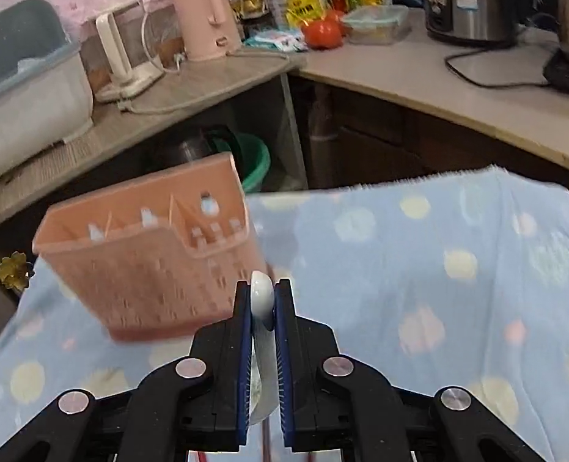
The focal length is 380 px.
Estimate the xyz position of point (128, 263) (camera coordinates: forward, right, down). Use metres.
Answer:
(0.287, -0.125, 0.028)

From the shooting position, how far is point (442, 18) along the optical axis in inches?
27.74

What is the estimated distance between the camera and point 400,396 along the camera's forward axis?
7.5 cm

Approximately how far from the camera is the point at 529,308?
0.931 feet

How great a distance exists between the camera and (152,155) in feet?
2.79

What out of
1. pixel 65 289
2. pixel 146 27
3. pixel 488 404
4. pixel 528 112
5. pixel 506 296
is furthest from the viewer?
pixel 146 27

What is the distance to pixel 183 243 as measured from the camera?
0.28 metres

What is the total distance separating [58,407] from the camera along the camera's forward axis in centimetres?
6.1

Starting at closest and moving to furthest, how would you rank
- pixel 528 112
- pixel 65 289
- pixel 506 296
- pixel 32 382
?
pixel 506 296 < pixel 32 382 < pixel 65 289 < pixel 528 112

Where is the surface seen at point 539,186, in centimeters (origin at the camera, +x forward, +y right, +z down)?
(36.8, 30.0, -4.5)

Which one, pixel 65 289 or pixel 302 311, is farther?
pixel 65 289

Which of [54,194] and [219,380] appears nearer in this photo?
[219,380]

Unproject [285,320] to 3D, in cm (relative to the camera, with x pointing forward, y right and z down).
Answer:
(10.2, 0.0, 2.4)

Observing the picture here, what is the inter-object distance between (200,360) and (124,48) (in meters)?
0.86

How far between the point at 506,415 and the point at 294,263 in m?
0.26

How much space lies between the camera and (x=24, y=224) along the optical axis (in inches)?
24.14

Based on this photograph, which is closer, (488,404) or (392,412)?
(392,412)

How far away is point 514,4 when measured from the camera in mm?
638

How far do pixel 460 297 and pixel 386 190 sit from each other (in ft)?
0.54

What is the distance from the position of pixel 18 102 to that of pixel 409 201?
0.67 metres

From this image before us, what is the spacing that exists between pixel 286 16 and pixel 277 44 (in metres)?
0.17

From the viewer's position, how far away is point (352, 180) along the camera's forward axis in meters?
1.08

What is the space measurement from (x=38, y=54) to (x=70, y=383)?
2.422 feet
